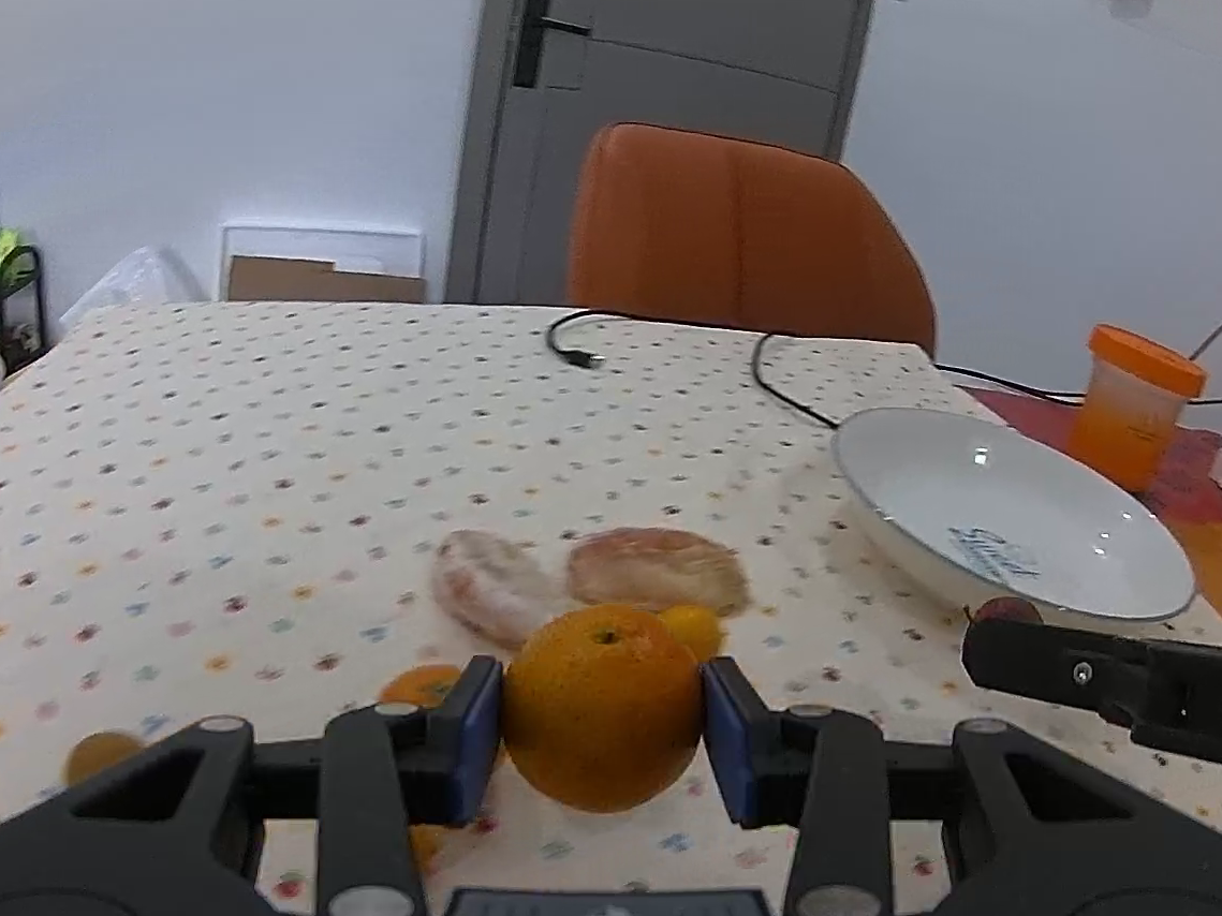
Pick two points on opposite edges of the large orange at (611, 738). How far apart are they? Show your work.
Actual span ≈ 3.8 cm
Opposite edges: (610, 813), (614, 603)
Span in the image = √((614 − 610)² + (813 − 603)²) = 210 px
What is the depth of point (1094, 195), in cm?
102.3
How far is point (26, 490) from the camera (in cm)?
29.1
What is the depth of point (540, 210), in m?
1.714
